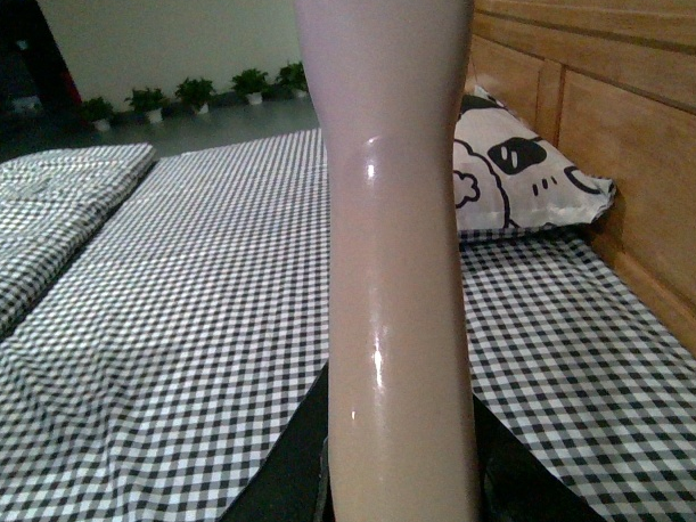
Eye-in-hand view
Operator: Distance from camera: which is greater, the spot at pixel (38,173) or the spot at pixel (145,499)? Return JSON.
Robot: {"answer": "spot at pixel (38,173)"}
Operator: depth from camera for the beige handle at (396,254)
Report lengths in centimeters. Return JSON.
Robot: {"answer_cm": 7.9}
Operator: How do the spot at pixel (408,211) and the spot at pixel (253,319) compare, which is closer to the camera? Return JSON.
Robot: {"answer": "spot at pixel (408,211)"}
